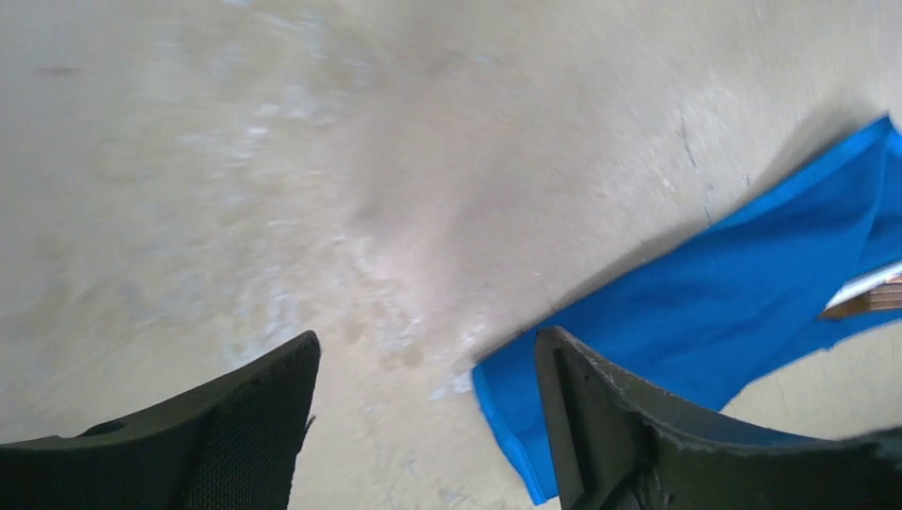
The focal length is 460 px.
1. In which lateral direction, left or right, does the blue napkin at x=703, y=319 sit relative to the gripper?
Right
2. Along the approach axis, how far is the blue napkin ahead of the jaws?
2.3 inches
